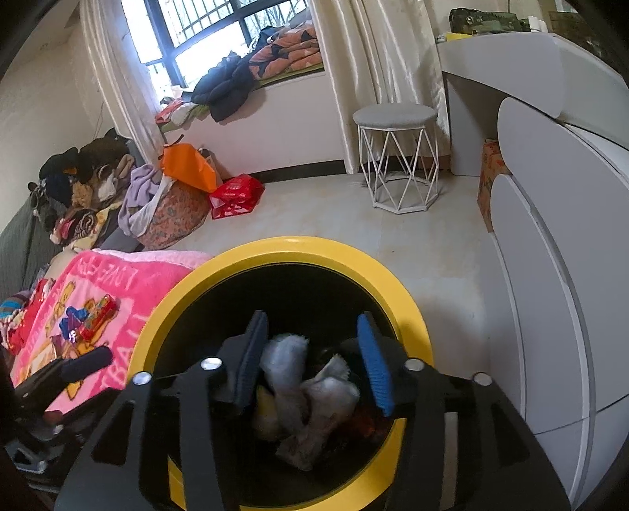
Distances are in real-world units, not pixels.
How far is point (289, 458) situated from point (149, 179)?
5.251ft

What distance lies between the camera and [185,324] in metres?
0.237

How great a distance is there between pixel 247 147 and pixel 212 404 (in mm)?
1607

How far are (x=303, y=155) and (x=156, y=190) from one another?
94.4cm

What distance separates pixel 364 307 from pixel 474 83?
120.4 centimetres

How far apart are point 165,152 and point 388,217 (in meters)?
1.338

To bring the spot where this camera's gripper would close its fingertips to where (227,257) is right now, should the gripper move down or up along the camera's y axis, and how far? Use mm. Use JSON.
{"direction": "up", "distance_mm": 38}

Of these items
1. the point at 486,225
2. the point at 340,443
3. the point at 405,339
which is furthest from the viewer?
the point at 486,225

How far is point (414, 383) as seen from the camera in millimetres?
66

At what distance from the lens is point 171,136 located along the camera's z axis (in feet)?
4.758

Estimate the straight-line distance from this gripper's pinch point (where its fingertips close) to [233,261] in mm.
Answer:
155

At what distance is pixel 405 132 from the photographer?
0.839m

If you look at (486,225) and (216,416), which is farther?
(486,225)

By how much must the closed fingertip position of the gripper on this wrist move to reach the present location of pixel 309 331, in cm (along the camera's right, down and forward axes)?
(-0.5, 5.3, 15.6)

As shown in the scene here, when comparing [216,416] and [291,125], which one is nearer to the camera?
[216,416]

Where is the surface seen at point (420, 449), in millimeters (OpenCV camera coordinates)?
(26, 47, 41)

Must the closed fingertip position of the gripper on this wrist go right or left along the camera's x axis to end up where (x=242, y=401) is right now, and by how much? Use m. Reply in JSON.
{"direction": "left", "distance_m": 0.023}

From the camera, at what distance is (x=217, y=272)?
25.0 cm

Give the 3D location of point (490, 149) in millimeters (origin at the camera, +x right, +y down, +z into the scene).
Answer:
(697, -429, 687)

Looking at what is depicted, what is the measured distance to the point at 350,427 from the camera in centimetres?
25.3

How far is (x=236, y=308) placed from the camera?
0.270m

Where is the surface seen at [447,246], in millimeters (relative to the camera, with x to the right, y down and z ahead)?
(521, -47, 828)

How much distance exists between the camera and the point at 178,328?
0.229 m

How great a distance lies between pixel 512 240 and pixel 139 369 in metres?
0.676

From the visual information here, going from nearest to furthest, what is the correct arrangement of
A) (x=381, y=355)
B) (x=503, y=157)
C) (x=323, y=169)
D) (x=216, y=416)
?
(x=216, y=416) → (x=381, y=355) → (x=503, y=157) → (x=323, y=169)

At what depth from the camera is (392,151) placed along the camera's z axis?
1.106 metres

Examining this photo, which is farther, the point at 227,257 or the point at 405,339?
the point at 227,257
